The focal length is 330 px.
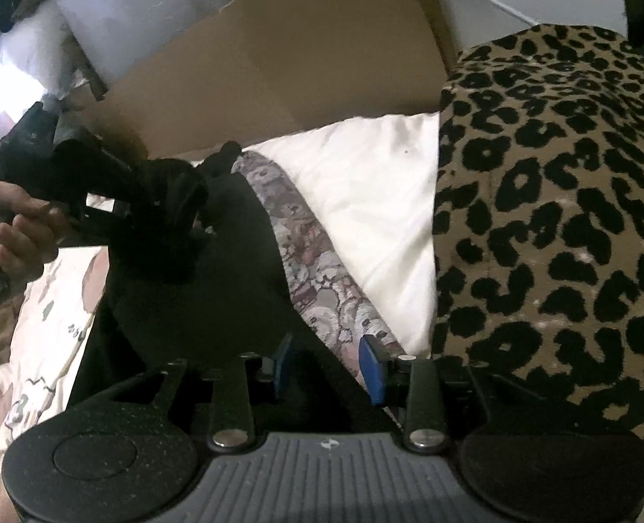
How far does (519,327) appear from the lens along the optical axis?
0.118 m

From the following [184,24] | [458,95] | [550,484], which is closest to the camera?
[550,484]

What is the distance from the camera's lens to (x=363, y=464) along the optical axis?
5.0cm

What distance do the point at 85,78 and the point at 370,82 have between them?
0.753m

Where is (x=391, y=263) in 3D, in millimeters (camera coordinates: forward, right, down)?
(216, 46, 2)

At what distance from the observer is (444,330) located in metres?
0.146

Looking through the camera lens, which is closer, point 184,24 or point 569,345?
point 569,345

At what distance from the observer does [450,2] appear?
0.234m

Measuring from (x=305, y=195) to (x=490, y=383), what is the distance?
259mm

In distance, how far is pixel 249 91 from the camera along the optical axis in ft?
1.359

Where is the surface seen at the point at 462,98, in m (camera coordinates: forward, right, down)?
(0.170, 0.083, -0.098)

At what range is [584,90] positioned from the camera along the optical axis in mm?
139

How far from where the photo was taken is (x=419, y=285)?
197 millimetres

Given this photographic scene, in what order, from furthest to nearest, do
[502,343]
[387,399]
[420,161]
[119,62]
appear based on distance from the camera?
[119,62] > [420,161] > [502,343] > [387,399]

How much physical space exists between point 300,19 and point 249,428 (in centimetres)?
36.6

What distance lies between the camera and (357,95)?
0.343 metres

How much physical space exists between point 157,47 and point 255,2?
330mm

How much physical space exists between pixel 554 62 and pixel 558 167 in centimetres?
15.7

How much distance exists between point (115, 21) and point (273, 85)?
1.499ft

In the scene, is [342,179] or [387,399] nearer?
[387,399]

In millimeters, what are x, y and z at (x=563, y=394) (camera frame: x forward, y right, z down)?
(96, 92, 51)

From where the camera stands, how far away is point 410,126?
12.13 inches

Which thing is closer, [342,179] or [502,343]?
[502,343]
